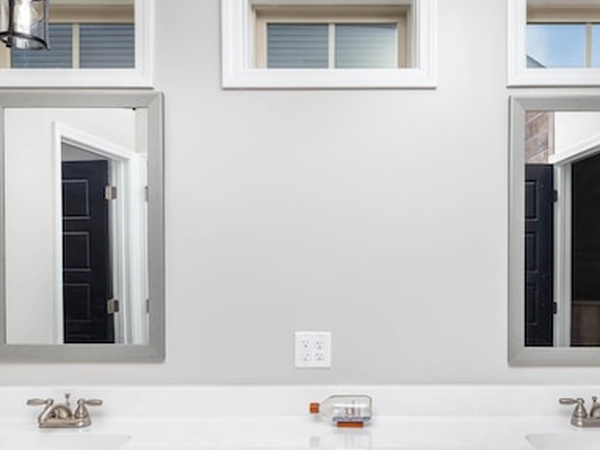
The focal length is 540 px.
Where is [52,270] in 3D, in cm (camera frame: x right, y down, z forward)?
(-81, 16, 189)

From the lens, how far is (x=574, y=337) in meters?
1.70

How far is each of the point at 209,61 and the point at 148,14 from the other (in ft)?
0.80

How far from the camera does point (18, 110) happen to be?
194 cm

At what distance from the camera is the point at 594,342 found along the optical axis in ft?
5.55

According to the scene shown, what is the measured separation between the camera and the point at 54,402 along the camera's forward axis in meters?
1.80

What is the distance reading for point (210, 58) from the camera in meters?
1.89

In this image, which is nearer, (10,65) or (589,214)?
(589,214)

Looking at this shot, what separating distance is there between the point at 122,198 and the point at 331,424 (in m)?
1.00

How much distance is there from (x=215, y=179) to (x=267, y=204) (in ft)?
0.63

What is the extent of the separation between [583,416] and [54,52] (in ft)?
6.97

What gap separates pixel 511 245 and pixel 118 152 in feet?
4.39

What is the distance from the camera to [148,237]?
6.10 feet

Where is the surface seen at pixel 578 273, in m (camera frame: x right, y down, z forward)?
(0.92, 0.16, 1.70)

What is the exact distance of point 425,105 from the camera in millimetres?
1807

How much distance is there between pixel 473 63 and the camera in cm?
180

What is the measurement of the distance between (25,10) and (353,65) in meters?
1.02

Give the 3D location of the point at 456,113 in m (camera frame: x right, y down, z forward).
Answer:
(0.52, -0.37, 1.79)

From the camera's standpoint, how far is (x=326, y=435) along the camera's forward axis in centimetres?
160
